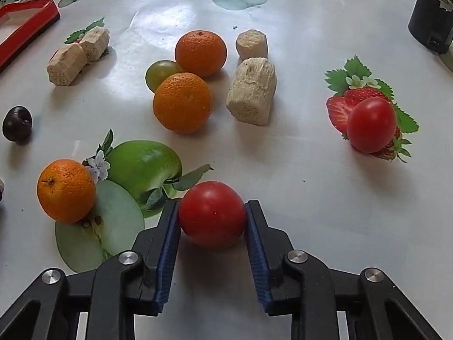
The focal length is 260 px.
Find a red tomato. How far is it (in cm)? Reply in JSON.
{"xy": [212, 214], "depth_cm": 10.2}
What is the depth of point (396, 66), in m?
0.182
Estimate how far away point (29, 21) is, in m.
0.242
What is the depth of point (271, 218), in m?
0.127
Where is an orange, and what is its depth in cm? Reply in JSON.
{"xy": [66, 190], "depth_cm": 11.7}
